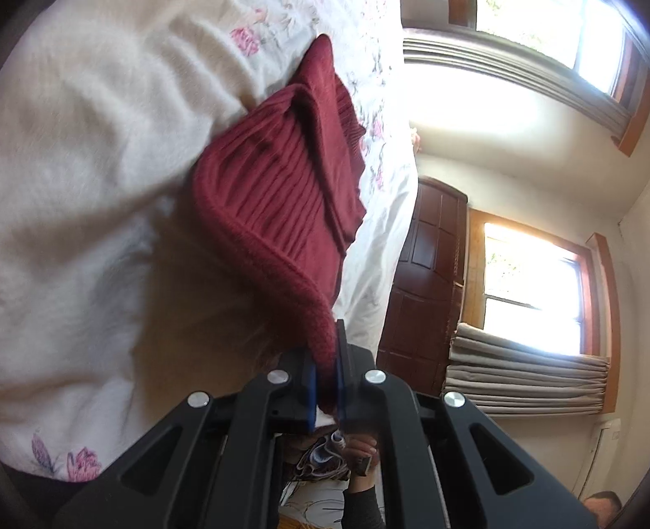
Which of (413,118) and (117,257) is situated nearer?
(117,257)

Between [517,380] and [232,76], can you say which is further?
[517,380]

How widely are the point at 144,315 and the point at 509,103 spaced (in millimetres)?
2289

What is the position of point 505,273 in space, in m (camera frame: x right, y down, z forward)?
(1.371, 0.064, 1.595)

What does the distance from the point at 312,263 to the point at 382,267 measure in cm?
63.1

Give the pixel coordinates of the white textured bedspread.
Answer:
(83, 168)

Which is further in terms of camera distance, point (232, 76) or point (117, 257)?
point (232, 76)

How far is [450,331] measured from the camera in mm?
1320

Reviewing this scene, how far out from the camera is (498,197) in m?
1.80

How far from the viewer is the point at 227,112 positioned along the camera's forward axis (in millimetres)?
178

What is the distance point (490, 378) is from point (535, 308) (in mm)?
756

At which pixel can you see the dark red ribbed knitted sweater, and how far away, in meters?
(282, 193), 0.302 meters

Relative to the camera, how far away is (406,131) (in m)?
1.39

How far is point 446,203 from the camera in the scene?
1.71m

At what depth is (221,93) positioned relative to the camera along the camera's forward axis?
161mm

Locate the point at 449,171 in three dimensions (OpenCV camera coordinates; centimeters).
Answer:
(111.4, -83.1, 199.2)

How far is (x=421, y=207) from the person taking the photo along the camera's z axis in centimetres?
165.2

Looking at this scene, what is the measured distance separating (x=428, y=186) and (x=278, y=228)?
1746 mm

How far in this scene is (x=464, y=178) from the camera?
1940 mm
